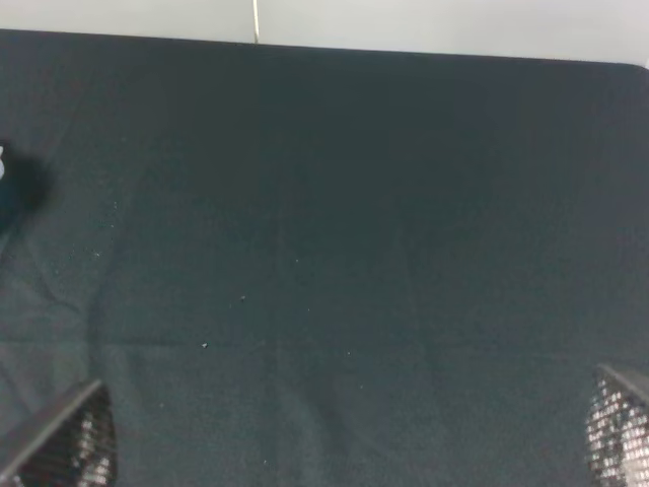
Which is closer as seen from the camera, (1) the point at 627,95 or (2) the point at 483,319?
(2) the point at 483,319

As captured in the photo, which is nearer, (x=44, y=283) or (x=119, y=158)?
(x=44, y=283)

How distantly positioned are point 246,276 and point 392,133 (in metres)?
0.206

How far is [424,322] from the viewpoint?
1.405 ft

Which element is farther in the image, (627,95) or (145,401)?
(627,95)

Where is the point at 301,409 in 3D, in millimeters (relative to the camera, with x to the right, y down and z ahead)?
(-15, 102, 382)

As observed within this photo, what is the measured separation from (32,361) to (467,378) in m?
0.277

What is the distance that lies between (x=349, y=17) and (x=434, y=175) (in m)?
0.197

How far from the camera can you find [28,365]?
39.1 cm

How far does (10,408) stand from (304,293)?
19.6cm

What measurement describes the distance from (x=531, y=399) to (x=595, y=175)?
0.774ft

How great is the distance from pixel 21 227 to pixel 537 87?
484 mm

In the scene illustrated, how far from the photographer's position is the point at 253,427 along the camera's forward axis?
372 mm

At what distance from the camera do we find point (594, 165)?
54.5cm

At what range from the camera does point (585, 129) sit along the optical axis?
0.578m

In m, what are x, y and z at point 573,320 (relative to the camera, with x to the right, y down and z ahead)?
(0.173, 0.053, 0.436)

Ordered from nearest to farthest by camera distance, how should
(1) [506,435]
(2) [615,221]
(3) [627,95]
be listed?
1. (1) [506,435]
2. (2) [615,221]
3. (3) [627,95]

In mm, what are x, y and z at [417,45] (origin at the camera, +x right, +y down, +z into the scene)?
(93, -204, 636)

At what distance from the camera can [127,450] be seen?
0.359 metres

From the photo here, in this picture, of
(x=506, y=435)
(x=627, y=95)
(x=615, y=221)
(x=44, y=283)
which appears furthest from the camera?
(x=627, y=95)

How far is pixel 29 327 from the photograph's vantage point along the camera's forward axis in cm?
40.9

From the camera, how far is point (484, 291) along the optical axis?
1.472ft

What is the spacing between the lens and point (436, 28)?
0.622 meters
